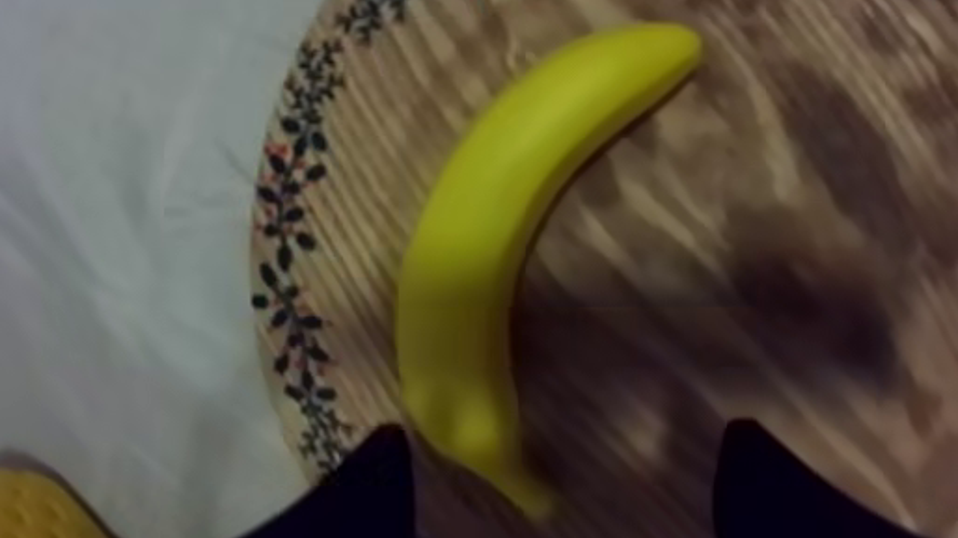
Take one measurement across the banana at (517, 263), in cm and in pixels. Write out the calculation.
Real size ≈ 14.3 cm
Edges: (453, 462), (593, 33)
Size in the image = √((593 - 453)² + (462 - 33)²) = 451 px
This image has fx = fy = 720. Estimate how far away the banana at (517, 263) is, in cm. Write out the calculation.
Distance from the camera = focal length · real size / size in the image = 720 · 14.3 / 451 = 22.8 cm
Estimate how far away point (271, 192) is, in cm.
25.2
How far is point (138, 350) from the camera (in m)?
0.286
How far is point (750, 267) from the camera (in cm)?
21.9
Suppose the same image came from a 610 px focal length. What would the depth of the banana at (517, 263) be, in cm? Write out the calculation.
Distance from the camera = focal length · real size / size in the image = 610 · 14.3 / 451 = 19.3 cm
